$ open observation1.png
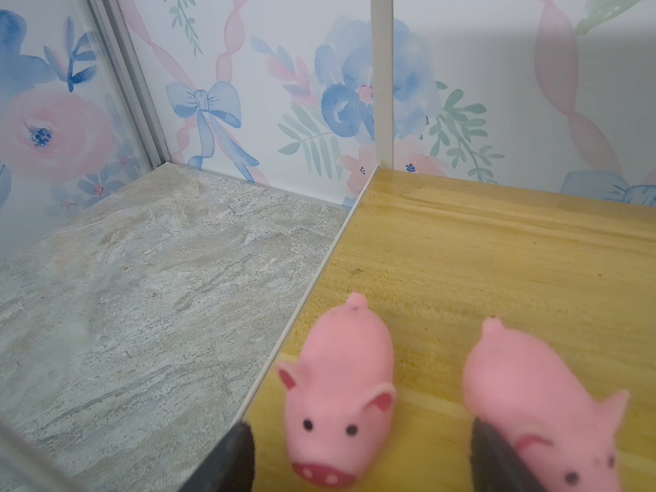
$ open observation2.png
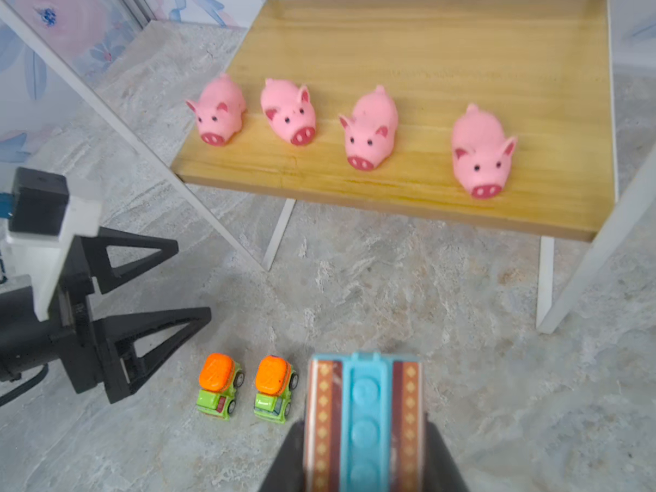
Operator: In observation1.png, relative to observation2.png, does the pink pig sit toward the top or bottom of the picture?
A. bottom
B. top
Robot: A
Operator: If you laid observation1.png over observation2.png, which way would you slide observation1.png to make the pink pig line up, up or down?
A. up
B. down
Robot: A
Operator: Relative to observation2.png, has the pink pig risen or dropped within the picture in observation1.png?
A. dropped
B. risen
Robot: A
